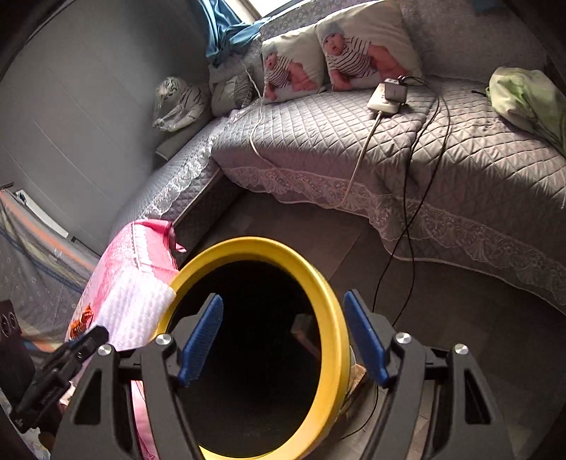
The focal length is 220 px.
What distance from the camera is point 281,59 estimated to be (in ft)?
2.472

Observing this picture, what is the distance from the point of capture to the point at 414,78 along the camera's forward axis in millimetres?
429

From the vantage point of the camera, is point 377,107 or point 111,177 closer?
point 377,107

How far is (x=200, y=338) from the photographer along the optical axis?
0.084 metres

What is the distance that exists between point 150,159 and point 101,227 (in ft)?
2.618

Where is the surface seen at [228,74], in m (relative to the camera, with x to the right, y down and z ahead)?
(-0.398, -1.215, 1.217)

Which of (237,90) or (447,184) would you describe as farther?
(237,90)

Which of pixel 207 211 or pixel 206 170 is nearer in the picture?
pixel 206 170

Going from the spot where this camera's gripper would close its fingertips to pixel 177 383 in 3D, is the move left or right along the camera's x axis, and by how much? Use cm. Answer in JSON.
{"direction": "left", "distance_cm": 3.8}

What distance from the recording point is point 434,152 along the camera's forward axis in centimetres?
31.6

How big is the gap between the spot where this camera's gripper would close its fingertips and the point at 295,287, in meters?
0.095

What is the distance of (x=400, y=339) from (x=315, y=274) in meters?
0.112

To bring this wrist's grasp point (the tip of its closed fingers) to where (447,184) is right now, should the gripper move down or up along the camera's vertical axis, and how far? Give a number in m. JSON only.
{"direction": "up", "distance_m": 0.144}

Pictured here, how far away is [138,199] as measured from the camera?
1359 mm

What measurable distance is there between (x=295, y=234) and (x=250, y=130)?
48.6 cm

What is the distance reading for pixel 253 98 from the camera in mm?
1223

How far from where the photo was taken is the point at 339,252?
78.7 cm

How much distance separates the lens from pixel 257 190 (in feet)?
3.327

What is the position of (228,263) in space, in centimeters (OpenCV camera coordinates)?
(-6.8, 2.9, 26.8)

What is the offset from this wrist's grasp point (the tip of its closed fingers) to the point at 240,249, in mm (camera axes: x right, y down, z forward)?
(-50, -26, 121)

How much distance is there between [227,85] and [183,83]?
1.693 ft

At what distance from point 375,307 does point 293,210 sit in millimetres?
611

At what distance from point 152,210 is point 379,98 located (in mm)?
1100

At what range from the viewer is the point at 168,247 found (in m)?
0.720

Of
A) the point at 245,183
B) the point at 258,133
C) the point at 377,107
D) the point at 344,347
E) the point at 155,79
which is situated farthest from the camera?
the point at 155,79

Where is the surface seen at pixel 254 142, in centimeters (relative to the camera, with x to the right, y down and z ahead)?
(-10.0, -34.3, 70.4)

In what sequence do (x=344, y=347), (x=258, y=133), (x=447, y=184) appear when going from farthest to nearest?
(x=258, y=133) → (x=447, y=184) → (x=344, y=347)
